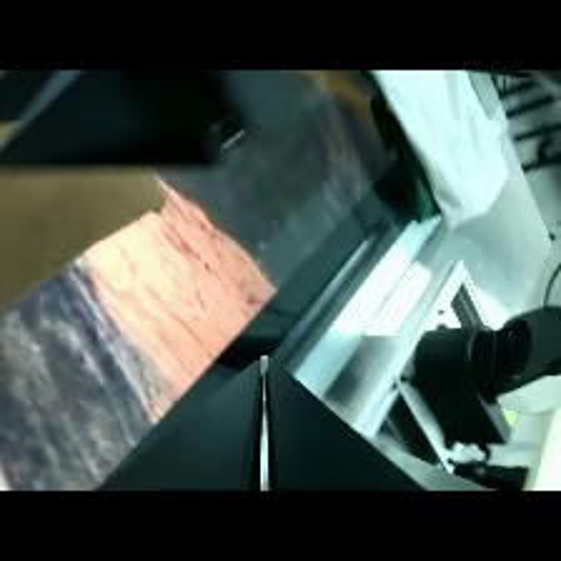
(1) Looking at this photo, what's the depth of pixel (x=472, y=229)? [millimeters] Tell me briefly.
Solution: Close to 905 mm.
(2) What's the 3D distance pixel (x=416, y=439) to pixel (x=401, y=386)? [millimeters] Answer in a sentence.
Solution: It comes to 73 mm.
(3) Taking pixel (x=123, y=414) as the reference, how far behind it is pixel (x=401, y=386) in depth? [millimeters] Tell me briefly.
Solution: 218 mm.
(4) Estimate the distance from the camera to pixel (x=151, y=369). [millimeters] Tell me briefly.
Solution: Close to 496 mm.
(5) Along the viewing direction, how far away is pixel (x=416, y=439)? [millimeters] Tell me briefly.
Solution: Roughly 712 mm from the viewpoint.
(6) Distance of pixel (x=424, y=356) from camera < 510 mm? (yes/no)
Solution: No.
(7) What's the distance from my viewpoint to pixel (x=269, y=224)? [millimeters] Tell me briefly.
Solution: 616 mm or so.
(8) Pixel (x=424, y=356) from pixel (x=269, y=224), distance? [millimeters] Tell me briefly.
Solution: Around 253 mm, point to point.
